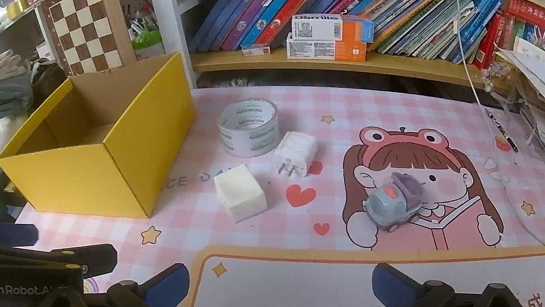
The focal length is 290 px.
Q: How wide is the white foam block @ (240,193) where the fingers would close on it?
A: 4.5 cm.
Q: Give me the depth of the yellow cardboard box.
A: 23.4 cm.
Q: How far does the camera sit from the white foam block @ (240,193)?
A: 29.7 cm.
